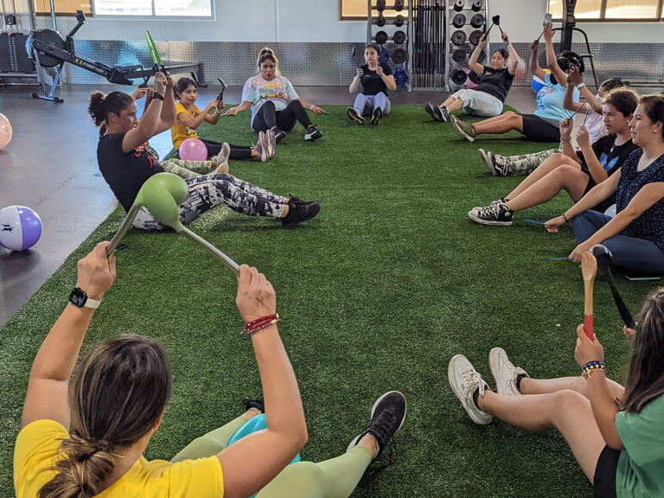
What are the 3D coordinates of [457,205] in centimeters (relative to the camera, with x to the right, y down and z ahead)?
(90, -31, 497)

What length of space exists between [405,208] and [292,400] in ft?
12.1

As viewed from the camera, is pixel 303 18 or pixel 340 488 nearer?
pixel 340 488

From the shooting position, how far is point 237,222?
4724 millimetres

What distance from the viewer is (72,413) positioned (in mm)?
1308

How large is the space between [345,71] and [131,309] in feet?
30.5

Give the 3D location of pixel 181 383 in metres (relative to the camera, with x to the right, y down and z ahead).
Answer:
(-0.58, 0.52, 2.74)

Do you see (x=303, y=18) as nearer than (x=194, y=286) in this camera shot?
No

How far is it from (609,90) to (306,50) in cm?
779

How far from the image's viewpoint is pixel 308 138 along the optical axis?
717cm

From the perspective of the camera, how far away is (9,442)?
2402 millimetres

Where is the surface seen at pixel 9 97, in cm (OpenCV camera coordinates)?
(-464, -219, 1045)

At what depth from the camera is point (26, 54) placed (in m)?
11.3

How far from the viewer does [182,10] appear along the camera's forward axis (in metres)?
12.0

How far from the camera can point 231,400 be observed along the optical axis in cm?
262

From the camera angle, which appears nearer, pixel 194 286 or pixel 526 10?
pixel 194 286

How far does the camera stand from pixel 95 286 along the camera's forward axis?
1.52 m

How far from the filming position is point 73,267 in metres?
4.00

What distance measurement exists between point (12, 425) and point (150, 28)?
10.6 metres

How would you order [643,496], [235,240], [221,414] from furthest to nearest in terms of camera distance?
[235,240] > [221,414] > [643,496]

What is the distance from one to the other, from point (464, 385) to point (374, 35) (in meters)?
9.64

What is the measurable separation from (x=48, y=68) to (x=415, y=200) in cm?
855

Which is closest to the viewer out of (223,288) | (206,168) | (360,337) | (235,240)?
(360,337)
